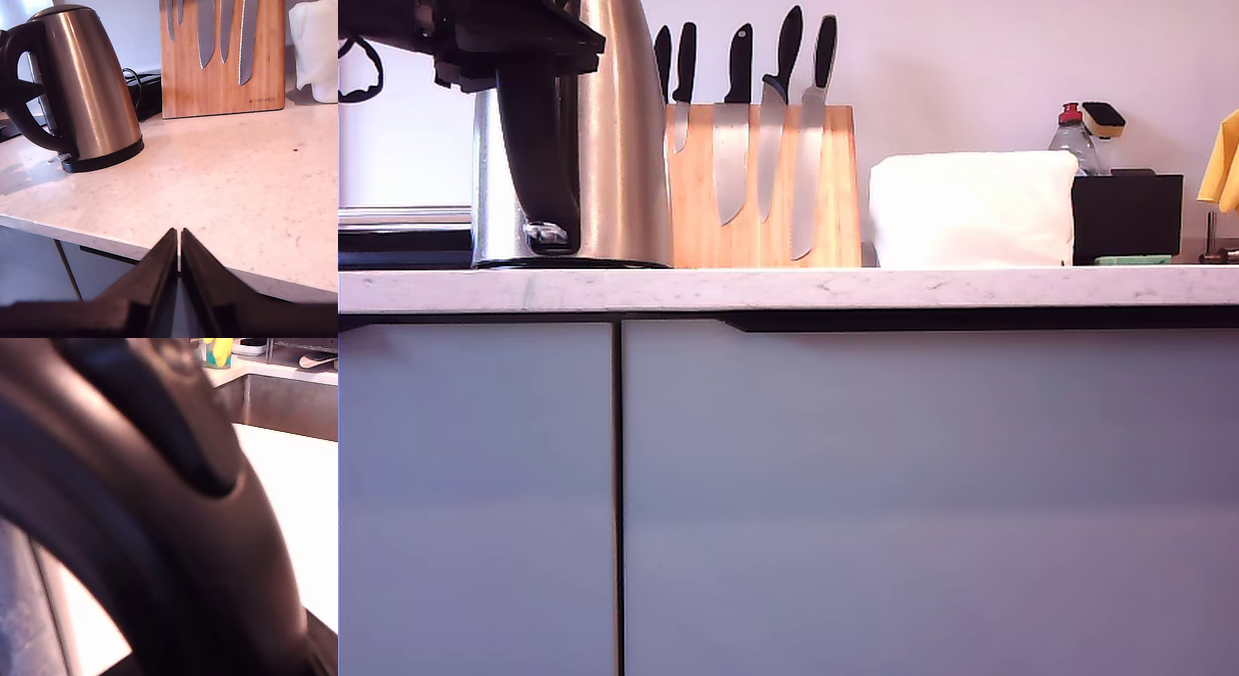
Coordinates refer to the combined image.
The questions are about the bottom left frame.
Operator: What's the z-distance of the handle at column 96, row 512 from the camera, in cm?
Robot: 6.2 cm
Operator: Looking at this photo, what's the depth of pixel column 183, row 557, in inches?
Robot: 2.5 in
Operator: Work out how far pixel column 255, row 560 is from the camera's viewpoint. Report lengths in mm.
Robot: 68 mm
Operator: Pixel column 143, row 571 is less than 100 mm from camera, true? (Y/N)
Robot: Y
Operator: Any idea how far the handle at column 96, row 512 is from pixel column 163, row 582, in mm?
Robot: 13 mm
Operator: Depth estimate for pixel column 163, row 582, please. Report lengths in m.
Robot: 0.064 m
